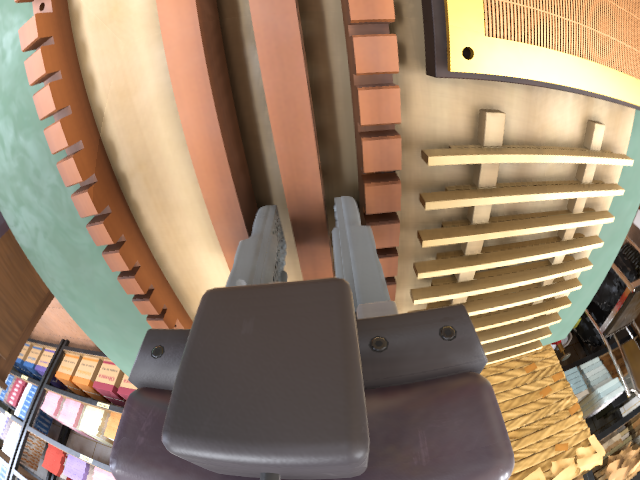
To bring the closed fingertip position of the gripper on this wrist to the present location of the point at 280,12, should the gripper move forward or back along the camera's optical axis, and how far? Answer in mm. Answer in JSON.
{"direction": "back", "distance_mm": 69}

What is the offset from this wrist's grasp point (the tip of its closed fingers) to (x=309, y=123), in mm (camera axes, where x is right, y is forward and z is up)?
(1, -40, 41)

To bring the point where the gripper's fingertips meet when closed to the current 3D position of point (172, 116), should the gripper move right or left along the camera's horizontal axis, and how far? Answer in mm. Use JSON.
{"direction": "left", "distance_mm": 77}

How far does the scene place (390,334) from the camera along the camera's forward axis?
0.223 feet

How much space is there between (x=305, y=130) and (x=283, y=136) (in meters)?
0.01

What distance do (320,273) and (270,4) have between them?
5.53 inches

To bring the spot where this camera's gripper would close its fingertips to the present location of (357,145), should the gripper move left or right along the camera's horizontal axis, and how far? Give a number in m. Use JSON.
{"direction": "right", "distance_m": 0.025}

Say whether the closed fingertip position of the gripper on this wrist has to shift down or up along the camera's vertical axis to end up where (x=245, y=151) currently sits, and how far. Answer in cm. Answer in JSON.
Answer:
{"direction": "up", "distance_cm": 4.0}

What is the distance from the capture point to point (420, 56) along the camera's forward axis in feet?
0.41

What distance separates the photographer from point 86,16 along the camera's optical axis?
94mm

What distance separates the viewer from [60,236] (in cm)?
19.7

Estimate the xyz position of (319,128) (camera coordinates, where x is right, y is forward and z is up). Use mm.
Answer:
(0, 148, 60)

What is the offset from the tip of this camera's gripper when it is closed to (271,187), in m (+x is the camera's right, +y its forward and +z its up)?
(-0.023, 0.011, 0.022)

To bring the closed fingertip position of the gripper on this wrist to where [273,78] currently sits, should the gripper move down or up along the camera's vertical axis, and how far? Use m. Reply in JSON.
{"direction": "up", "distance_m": 0.057}

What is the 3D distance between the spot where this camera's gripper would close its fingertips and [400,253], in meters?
0.08

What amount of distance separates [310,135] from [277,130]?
0.01 m

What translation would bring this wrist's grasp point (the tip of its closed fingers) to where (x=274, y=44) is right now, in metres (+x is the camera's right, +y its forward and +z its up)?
(-0.012, -0.061, 0.069)

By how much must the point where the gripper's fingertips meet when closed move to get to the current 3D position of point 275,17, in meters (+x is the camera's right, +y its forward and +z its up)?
(-0.012, -0.068, 0.078)

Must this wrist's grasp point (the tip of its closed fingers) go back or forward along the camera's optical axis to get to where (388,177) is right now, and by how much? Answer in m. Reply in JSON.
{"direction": "back", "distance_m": 0.018}

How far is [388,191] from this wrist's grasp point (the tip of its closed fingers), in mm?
46
